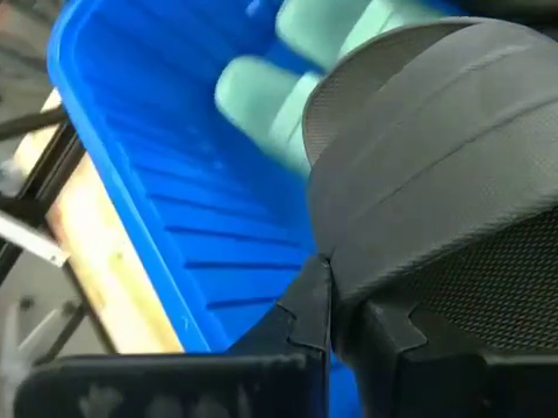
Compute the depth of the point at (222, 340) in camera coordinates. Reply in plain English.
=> From the lens, the point at (222, 340) is about 230 millimetres away.
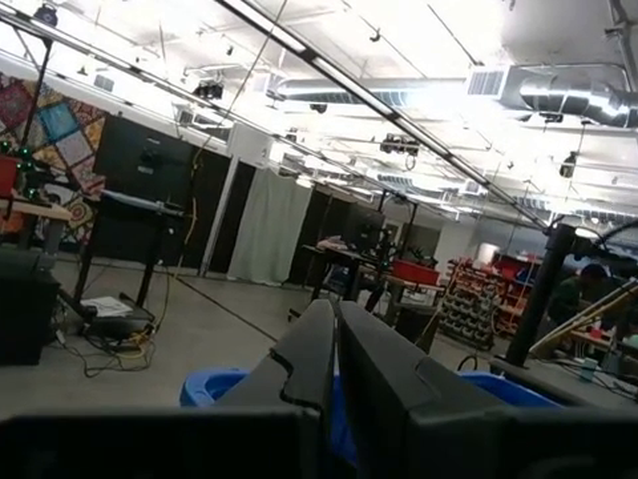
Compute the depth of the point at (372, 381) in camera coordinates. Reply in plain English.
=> From the lens, the point at (372, 381) is about 73 millimetres away.
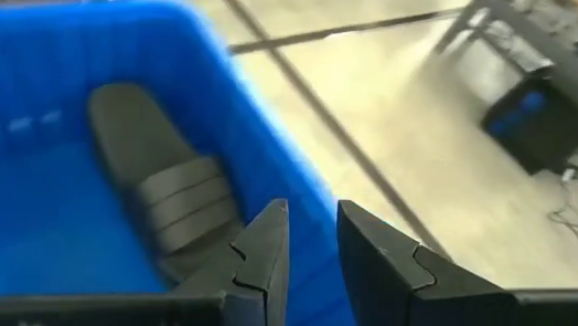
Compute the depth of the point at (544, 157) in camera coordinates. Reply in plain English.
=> From the lens, the point at (544, 157) is about 2267 millimetres away.
